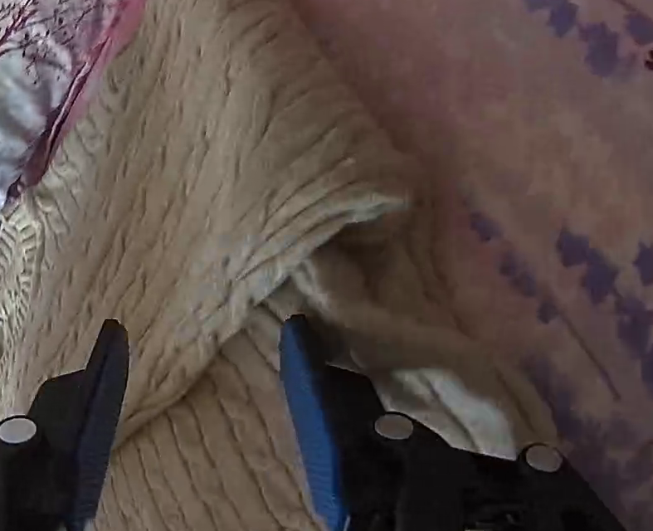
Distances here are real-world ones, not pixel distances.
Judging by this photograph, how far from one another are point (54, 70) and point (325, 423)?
0.218 metres

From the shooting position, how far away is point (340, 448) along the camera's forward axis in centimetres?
8.1

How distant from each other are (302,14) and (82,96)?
137mm

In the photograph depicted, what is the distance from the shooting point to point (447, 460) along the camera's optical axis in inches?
3.05

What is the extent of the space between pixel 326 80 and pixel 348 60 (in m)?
0.019

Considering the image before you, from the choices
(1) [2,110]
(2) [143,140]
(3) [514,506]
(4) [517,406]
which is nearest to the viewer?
(3) [514,506]

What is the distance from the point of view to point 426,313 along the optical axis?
11.0cm

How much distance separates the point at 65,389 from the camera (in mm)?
85

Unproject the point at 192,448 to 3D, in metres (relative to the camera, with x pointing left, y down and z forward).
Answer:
(0.041, 0.061, 0.156)

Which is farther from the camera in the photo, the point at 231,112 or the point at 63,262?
the point at 63,262

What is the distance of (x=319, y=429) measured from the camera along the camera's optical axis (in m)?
0.087

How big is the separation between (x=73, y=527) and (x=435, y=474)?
2.20 inches

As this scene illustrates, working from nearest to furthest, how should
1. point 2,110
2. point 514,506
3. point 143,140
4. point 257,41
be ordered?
1. point 514,506
2. point 257,41
3. point 143,140
4. point 2,110

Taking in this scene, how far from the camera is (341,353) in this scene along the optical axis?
4.38 inches

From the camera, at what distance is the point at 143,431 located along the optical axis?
6.83 inches

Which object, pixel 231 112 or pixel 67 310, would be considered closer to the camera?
pixel 231 112

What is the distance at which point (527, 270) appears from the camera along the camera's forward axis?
103 mm

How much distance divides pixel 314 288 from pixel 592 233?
0.061 metres

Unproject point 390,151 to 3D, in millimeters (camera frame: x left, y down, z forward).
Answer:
(-15, -25, 112)

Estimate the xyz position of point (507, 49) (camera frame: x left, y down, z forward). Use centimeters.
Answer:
(-4.4, -4.7, 10.6)

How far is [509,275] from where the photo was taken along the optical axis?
105 mm

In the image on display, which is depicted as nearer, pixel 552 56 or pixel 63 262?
pixel 552 56

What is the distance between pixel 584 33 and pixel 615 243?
45mm
